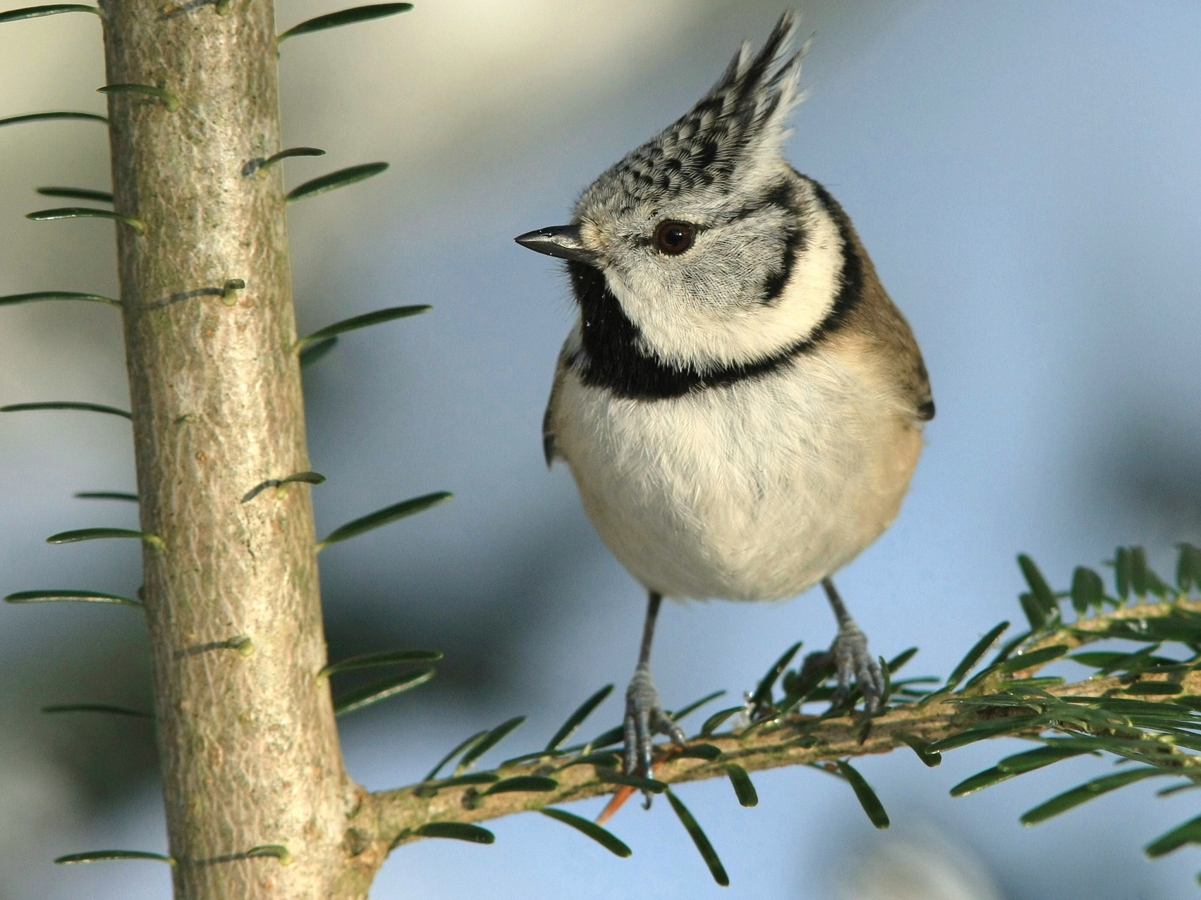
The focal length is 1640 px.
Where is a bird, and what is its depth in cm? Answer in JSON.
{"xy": [729, 372], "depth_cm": 21.6}
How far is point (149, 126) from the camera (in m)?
0.147
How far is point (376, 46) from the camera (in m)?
0.268
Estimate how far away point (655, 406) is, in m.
0.214
